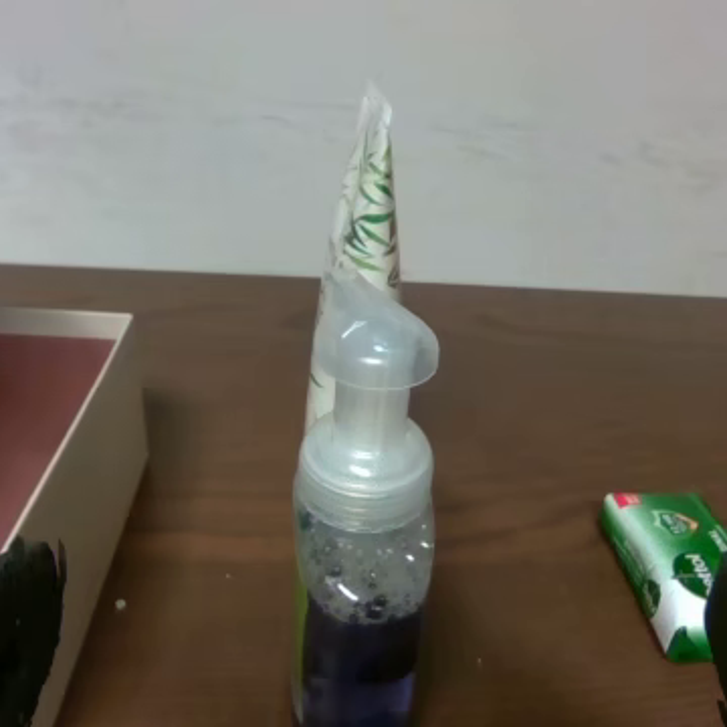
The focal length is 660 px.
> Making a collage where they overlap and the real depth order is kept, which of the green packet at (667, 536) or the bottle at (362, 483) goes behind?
The green packet
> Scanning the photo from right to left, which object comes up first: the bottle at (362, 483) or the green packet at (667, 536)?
The green packet
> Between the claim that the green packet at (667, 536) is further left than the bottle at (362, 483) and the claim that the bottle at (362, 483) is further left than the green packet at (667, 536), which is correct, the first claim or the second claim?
The second claim
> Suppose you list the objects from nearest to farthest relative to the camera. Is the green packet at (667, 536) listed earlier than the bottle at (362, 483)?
No
